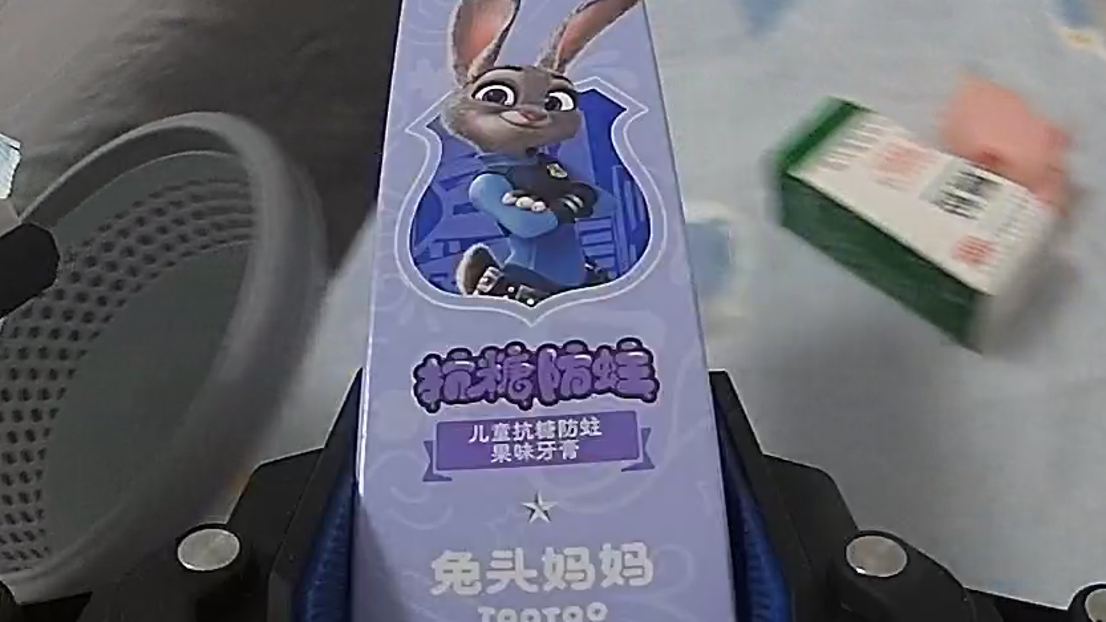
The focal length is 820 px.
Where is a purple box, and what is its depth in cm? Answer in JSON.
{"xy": [539, 554], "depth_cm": 8.7}
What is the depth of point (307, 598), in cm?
7.5
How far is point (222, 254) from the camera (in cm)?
46.2
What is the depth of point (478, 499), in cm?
9.2
